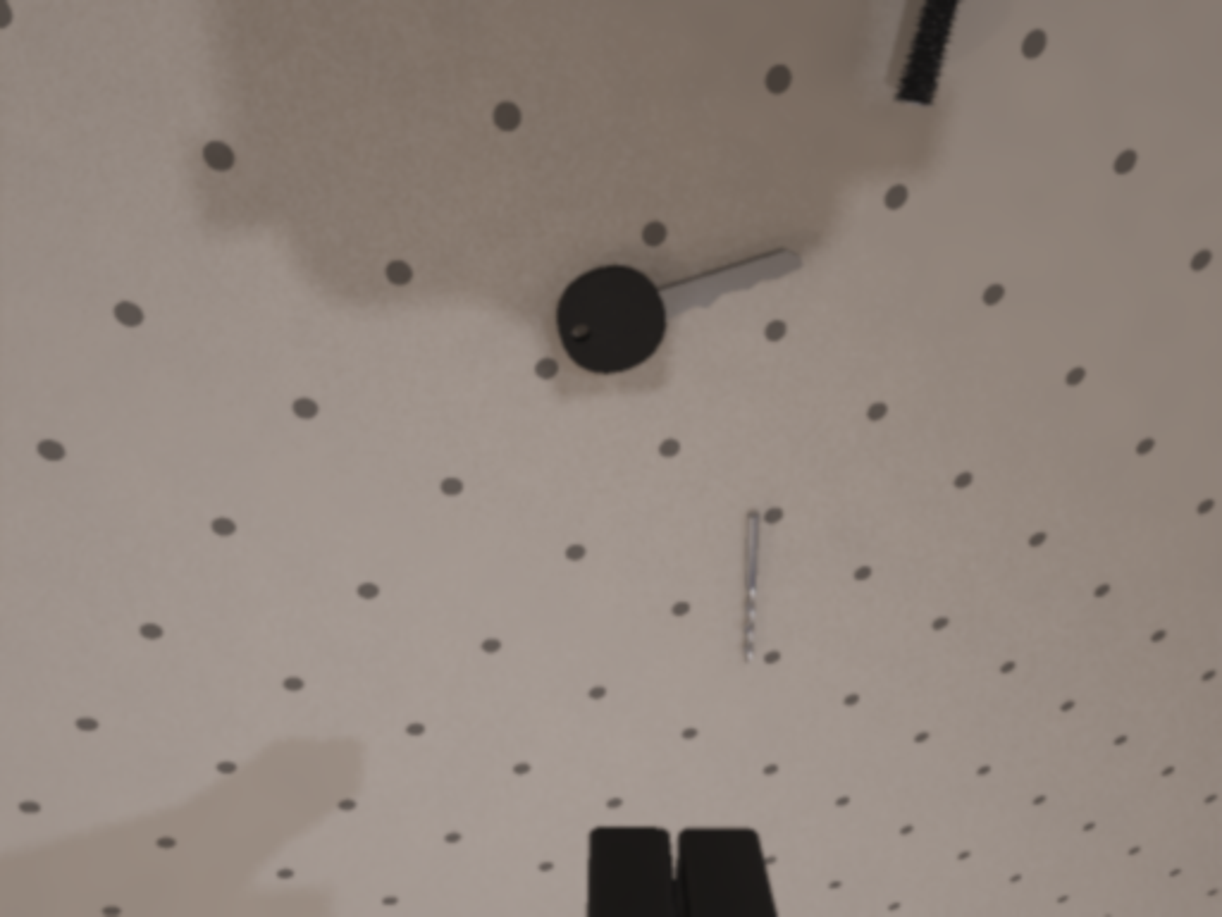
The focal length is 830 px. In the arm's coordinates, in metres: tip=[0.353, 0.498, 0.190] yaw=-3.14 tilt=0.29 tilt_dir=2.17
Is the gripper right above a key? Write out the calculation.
Key: pixel (645, 306)
Where the gripper would land: (572, 466)
Gap right in the picture ≈ 0.015 m
Gap up in the picture ≈ 0.040 m
Picture right, in the arm's axes = (cos(yaw), sin(yaw)) = (cos(-3.14), sin(-3.14)) = (-1.000, -0.002)
Picture up, in the arm's axes = (-sin(yaw), cos(yaw)) = (0.002, -1.000)
Move = gap right × picture right + gap up × picture up = 0.015 × (-1.000, -0.002) + 0.040 × (0.002, -1.000) = (-0.015, -0.040) m
Target = tip + move = (0.353, 0.498) + (-0.015, -0.040) = (0.338, 0.458) m
Distance to move = √((-0.015)² + (-0.040)²) = 0.043 m
Lined up (within 0.02 m)? 0.043 ≥ 0.02, so no
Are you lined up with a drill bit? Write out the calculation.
Drill bit: pixel (750, 581)
Where the gripper would land: (572, 466)
Gap right in the picture ≈ 0.047 m
Gap up in the picture ≈ -0.038 m
Picture right, in the arm's axes = (cos(yaw), sin(yaw)) = (cos(-3.14), sin(-3.14)) = (-1.000, -0.002)
Picture up, in the arm's axes = (-sin(yaw), cos(yaw)) = (0.002, -1.000)
Move = gap right × picture right + gap up × picture up = 0.047 × (-1.000, -0.002) + (-0.038) × (0.002, -1.000) = (-0.047, 0.038) m
Target = tip + move = (0.353, 0.498) + (-0.047, 0.038) = (0.306, 0.536) m
Distance to move = √((-0.047)² + 0.038²) = 0.060 m
Lined up (within 0.02 m)? 0.060 ≥ 0.02, so no
